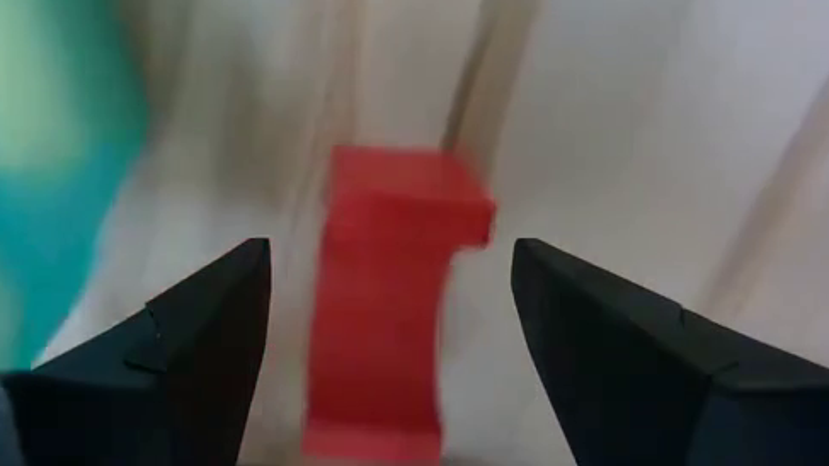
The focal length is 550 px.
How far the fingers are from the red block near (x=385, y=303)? 0.7 cm
